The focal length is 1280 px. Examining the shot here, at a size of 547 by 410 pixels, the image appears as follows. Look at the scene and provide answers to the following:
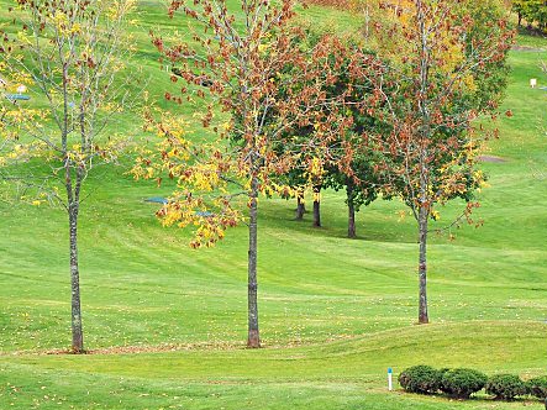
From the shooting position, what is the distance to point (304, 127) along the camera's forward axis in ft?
240

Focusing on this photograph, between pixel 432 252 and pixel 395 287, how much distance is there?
10356 millimetres

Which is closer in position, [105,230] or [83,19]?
[83,19]

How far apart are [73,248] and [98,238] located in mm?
22892

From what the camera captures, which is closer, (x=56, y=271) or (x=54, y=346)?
(x=54, y=346)

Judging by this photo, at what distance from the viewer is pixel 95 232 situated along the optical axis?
71.7m

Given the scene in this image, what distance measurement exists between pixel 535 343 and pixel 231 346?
11.6 m

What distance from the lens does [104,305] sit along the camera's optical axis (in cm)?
5641

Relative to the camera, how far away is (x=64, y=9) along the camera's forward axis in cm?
4846

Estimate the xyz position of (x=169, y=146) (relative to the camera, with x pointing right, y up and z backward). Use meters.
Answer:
(-3.96, 2.25, -49.30)

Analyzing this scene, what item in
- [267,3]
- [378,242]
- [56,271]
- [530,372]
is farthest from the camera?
[378,242]

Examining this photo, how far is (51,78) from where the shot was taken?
4812 centimetres

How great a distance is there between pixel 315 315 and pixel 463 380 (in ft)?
62.0

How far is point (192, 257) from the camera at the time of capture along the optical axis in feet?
226

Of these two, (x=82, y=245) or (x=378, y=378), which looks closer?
(x=378, y=378)

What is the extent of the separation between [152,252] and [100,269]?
15.9 ft

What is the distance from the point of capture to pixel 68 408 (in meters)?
37.2

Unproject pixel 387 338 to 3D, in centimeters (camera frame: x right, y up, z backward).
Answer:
(408, -480, -4606)

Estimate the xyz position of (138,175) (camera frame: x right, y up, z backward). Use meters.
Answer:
(-5.43, 1.19, -52.31)

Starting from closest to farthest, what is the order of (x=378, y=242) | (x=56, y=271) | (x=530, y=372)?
(x=530, y=372), (x=56, y=271), (x=378, y=242)

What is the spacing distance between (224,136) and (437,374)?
55.0 ft

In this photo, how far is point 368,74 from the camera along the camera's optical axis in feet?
185

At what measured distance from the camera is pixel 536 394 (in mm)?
36479
